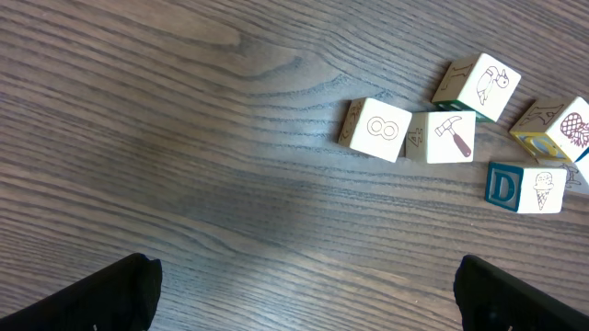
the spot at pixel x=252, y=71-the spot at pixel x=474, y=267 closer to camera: the spot at pixel x=474, y=267
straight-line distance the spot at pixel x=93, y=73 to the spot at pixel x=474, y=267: 8 inches
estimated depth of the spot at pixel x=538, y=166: 8 inches
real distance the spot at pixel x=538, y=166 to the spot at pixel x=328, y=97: 6 inches
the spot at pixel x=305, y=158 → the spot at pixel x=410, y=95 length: 3 inches
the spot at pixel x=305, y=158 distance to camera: 8 inches
